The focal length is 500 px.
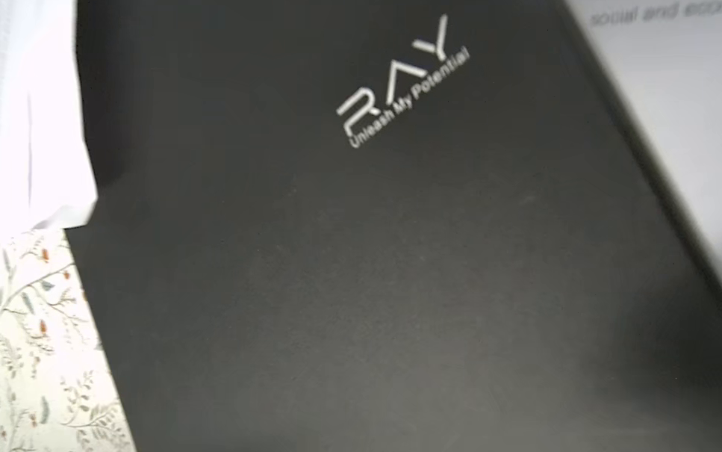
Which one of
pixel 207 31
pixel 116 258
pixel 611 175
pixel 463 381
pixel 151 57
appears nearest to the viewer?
pixel 611 175

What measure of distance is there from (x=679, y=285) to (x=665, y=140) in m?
0.031

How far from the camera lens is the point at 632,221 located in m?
0.128

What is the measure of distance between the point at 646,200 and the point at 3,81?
1.225 ft

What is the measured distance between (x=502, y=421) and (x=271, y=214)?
0.340 ft

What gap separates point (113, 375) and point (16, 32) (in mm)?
212

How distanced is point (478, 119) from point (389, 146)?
28 mm

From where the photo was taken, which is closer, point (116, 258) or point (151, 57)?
point (151, 57)

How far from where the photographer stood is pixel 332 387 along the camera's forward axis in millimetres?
178

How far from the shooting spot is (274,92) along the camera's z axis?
0.186m

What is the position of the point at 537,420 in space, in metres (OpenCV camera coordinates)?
(0.048, 0.051, 0.142)

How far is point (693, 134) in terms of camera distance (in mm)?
121

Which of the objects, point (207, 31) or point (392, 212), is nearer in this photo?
point (392, 212)

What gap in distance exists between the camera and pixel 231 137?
200mm

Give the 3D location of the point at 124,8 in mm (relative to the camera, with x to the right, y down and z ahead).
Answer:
(-112, -95, 232)

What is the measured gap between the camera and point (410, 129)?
158 mm

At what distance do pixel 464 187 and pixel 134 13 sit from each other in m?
0.174

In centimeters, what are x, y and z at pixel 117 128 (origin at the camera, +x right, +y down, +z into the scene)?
(-12.3, -4.6, 24.4)

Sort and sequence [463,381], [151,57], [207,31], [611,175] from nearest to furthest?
[611,175] < [463,381] < [207,31] < [151,57]

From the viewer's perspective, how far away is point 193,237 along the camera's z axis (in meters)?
0.214

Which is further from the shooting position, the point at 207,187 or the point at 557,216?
the point at 207,187

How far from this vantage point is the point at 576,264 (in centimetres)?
13.5

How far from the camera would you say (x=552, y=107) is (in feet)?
0.446
